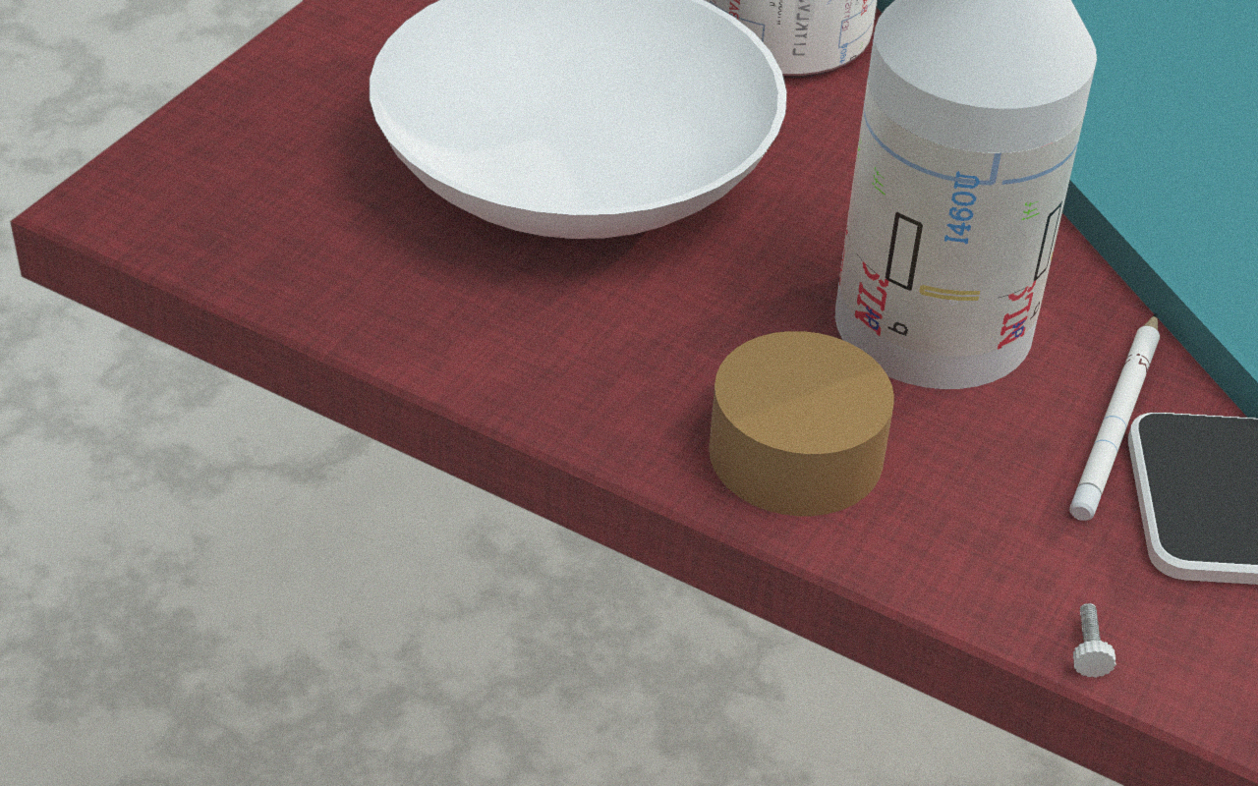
When the pen and the bowl are compared by camera distance, the farther is the bowl.
A gripper closing on the cylinder located at (800, 422) needs an opening of about 2 inches.
The bolt is at a depth of 24 inches.
The estimated depth of the cylinder located at (800, 422) from the camera is 26 inches.
